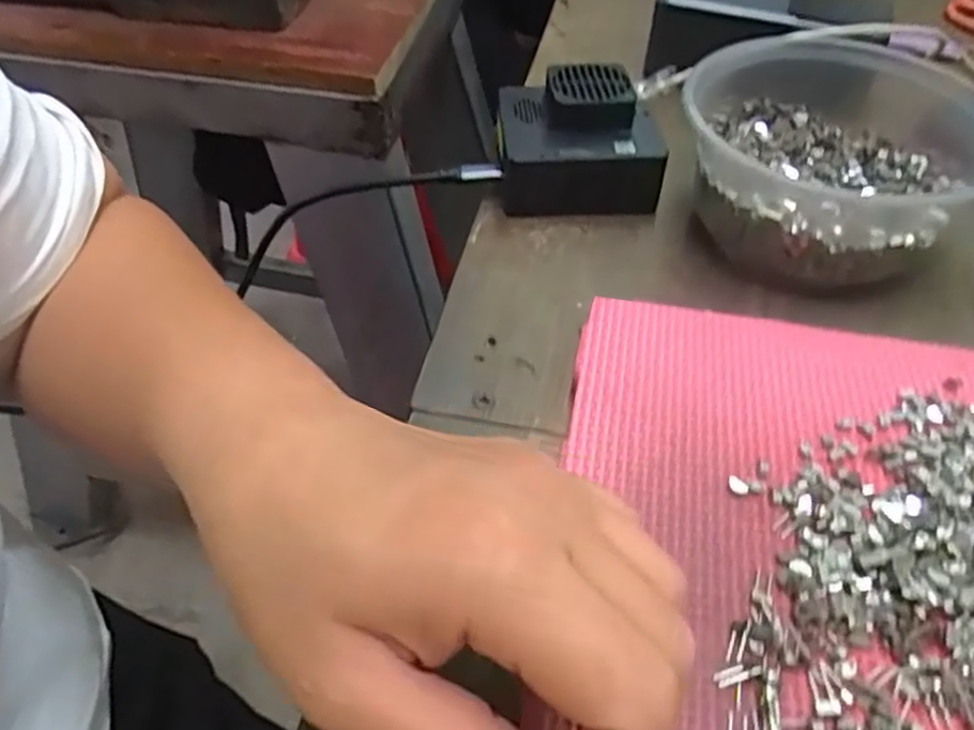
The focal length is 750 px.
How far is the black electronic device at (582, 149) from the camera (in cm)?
37.8
